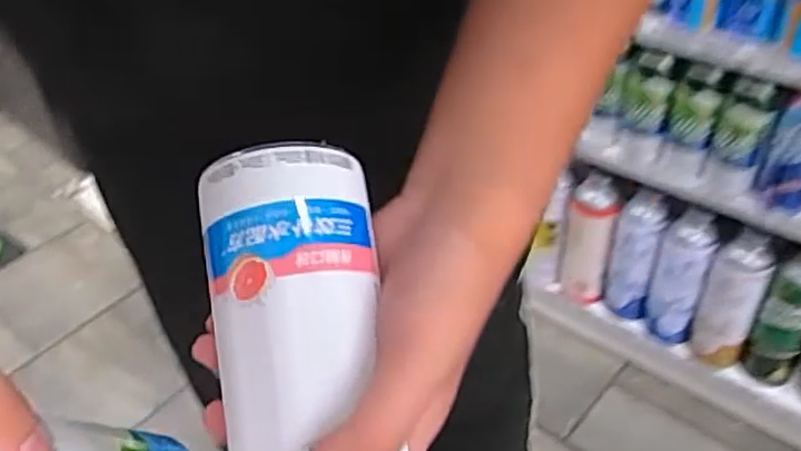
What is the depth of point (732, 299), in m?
1.05
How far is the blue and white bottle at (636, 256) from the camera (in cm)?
116.1
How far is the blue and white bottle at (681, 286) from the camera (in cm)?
112.4
